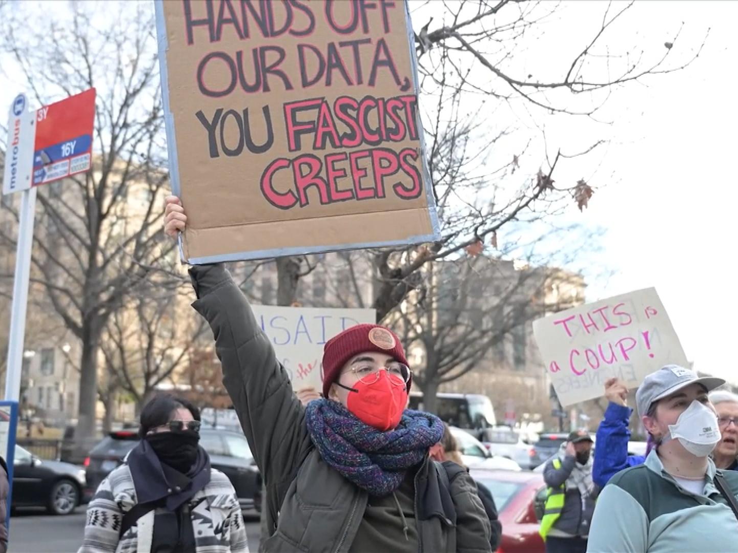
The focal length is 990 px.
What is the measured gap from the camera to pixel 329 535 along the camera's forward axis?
251 centimetres

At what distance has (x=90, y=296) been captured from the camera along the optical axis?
80.8 feet

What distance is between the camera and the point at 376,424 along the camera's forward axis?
265cm

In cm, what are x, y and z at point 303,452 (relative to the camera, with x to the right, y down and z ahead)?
(-18, 48, 270)

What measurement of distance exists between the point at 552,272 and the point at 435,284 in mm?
8972

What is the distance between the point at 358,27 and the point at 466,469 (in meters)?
1.74

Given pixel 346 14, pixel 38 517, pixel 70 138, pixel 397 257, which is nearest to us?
pixel 346 14

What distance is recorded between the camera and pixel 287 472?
8.86ft

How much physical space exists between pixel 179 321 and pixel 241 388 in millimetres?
44372

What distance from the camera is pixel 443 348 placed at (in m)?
34.5

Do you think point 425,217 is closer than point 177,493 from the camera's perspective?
Yes

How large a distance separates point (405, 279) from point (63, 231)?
69.3ft

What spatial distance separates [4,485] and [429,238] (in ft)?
6.24

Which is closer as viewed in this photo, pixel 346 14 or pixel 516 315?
pixel 346 14

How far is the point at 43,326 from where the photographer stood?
1886 inches

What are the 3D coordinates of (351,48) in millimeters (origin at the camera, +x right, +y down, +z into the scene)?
(-56, -737, 3195)

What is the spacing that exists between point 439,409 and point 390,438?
117 feet

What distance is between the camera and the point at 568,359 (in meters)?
6.05

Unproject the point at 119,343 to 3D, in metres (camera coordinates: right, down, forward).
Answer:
(-9.00, 2.43, 35.31)

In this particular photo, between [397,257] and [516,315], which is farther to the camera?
[516,315]

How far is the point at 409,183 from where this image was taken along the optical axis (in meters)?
3.06

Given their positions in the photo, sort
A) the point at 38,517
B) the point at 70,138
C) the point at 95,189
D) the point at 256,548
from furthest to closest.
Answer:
the point at 95,189 > the point at 38,517 > the point at 256,548 > the point at 70,138

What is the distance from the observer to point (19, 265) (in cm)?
694
